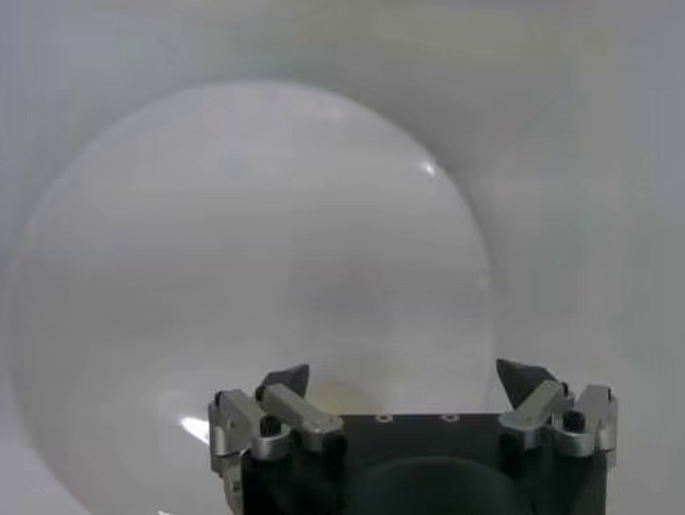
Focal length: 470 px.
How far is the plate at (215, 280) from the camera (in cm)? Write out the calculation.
Real size ≈ 31.0 cm
Opposite edges: (17, 375), (463, 199)
Size in pixels = √((463 − 17)² + (375 − 199)²) = 479 px
Depth = focal length × real size / size in pixels = 470 × 31.0 / 479 = 30.4 cm
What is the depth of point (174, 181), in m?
0.309
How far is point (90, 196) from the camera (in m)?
0.291
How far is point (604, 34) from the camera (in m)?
0.392
